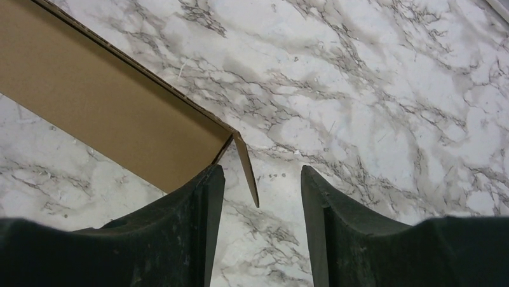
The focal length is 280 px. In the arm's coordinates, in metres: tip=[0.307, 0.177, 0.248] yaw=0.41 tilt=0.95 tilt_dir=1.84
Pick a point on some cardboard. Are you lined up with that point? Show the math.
Cardboard: pixel (70, 77)
Spot straight below the gripper: (236, 160)
Gap right in the picture ≈ -0.117 m
Gap up in the picture ≈ 0.060 m
Picture right, in the arm's axes = (cos(yaw), sin(yaw)) = (cos(0.41), sin(0.41)) = (0.917, 0.399)
Picture up, in the arm's axes = (-sin(yaw), cos(yaw)) = (-0.399, 0.917)
Move = gap right · picture right + gap up · picture up = -0.117 · (0.917, 0.399) + 0.060 · (-0.399, 0.917) = (-0.131, 0.008) m
Goal = tip + move = (0.307, 0.177) + (-0.131, 0.008) = (0.176, 0.185) m
Length of the move = √((-0.131)² + 0.008²) = 0.131 m
Lined up (within 0.02 m)? 0.131 ≥ 0.02, so no
